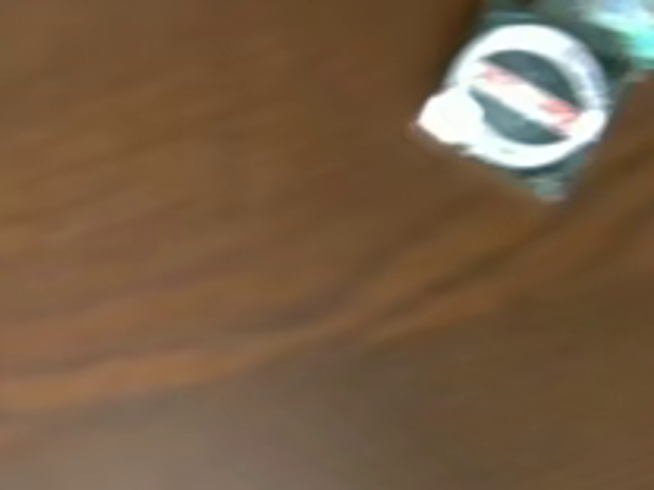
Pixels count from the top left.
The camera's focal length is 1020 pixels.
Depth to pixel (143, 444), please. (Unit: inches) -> 17.2 in
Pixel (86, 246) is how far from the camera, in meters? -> 0.443 m
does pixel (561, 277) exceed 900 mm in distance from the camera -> No
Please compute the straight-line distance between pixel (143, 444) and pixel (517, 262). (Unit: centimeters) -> 17.6 cm
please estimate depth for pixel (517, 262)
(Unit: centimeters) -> 44.2 cm
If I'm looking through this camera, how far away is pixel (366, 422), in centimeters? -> 43.7 cm
